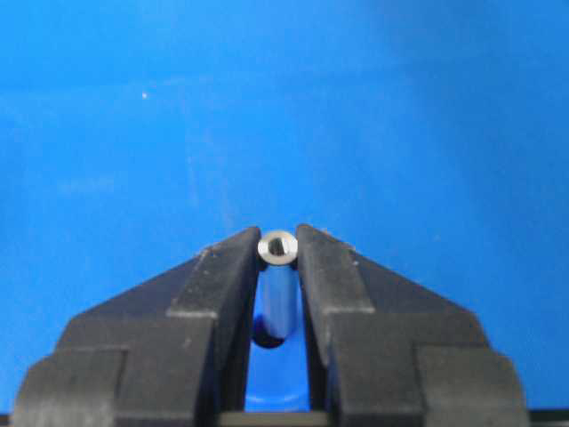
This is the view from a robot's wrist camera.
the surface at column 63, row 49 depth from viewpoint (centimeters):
31
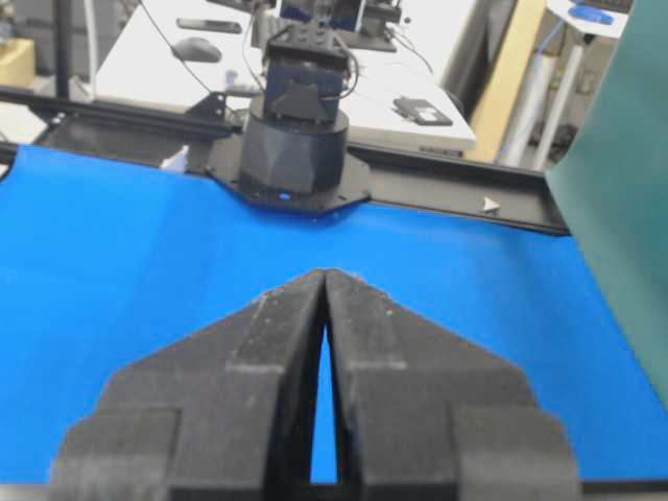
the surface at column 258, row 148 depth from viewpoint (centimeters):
76
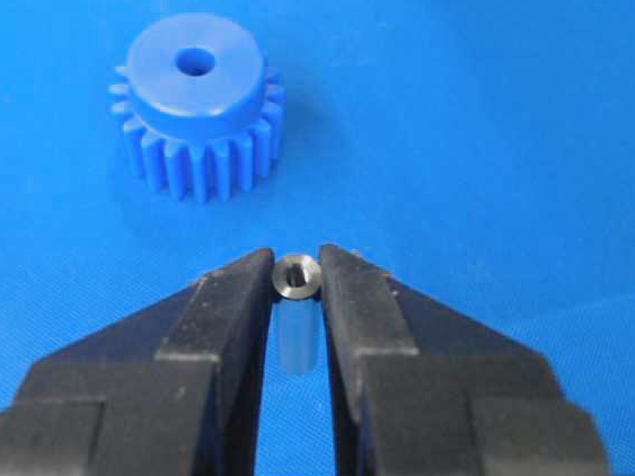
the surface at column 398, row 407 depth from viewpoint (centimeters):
8
